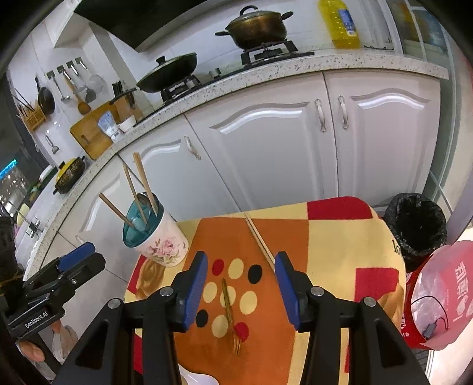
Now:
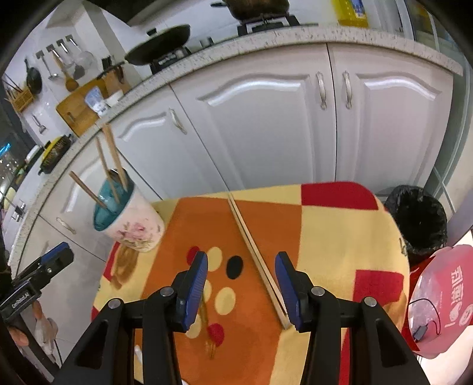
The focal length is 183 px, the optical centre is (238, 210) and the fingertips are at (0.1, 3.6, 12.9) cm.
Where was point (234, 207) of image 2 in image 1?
[251, 224]
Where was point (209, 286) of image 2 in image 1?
[233, 291]
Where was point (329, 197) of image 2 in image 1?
[331, 211]
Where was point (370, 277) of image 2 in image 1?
[368, 275]
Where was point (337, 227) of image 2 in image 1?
[339, 236]
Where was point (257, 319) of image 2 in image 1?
[276, 317]
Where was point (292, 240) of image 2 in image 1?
[301, 249]
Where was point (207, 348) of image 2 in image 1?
[234, 345]
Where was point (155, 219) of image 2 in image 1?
[180, 237]
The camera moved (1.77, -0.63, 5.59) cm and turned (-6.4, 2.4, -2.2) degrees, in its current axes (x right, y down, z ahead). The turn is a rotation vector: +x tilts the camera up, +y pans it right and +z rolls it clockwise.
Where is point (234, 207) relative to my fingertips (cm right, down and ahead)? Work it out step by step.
Match in image 1: (251, 224)
Lens distortion: small
Corrected for the turn = (251, 224) rotated by (6.4, -2.4, 2.2) degrees = (243, 204)
Shift in x = 243 - 234 = 9 px, too small to triangulate
Estimated depth ≈ 32.3 cm
Right of the camera = (x - centre x) * depth / focal length = (234 - 238) * 32.3 / 183 = -0.7 cm
Down from the camera = (y - centre y) * depth / focal length = (207 - 210) * 32.3 / 183 = -0.5 cm
Offset = (right, down, depth) - fingertips = (-0.7, -0.5, 32.3) - (0.1, 3.6, 12.9) = (-0.8, -4.1, 19.4) cm
Would closing now pinch that exact spot? no
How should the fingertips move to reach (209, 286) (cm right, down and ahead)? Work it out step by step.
Match in image 1: (233, 291)
Lens distortion: too large to triangulate
Estimated depth ≈ 25.5 cm
Right of the camera ≈ -4.4 cm
Down from the camera ≈ 11.4 cm
Offset = (right, down, depth) - fingertips = (-4.4, 11.4, 25.5) - (0.1, 3.6, 12.9) = (-4.5, 7.8, 12.6) cm
Would closing now pinch that exact spot? no
